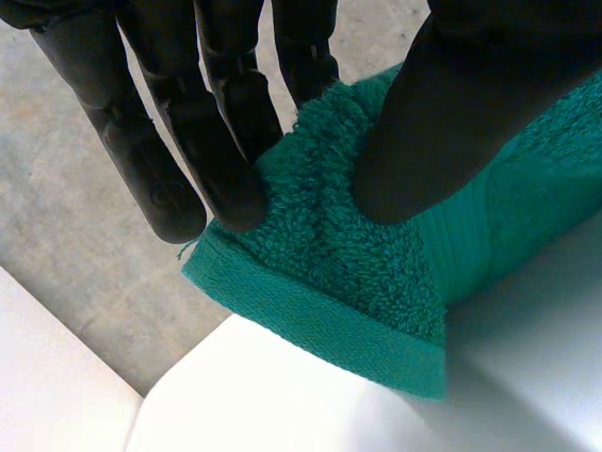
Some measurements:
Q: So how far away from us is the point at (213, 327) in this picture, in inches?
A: 25.5 in.
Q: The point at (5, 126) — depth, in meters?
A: 0.560 m.
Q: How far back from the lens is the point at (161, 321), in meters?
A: 0.633 m.
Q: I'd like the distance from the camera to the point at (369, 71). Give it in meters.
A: 0.642 m.
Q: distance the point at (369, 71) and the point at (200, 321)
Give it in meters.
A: 0.462 m.
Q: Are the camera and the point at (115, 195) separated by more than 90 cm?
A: Nope.
